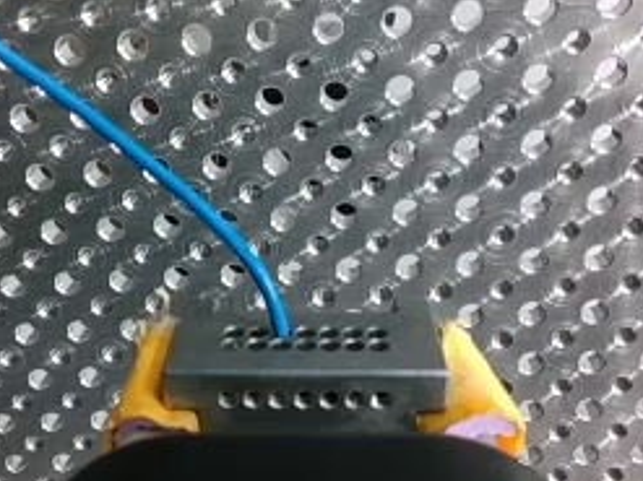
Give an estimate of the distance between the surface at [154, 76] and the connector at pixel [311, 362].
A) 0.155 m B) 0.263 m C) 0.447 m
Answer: A)
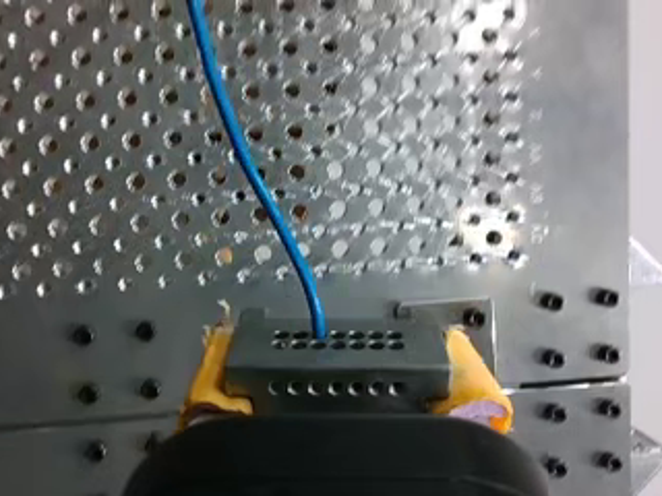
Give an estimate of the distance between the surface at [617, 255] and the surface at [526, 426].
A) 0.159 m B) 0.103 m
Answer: B)
